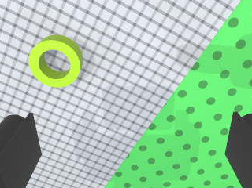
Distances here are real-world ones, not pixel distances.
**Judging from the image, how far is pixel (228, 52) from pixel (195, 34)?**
4.3 centimeters.

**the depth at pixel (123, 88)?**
27.5 centimeters.

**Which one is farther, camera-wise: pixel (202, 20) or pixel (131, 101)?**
Pixel (131, 101).

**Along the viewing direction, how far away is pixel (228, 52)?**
25.7 centimeters.

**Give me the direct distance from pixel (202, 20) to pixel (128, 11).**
7.6 centimeters.

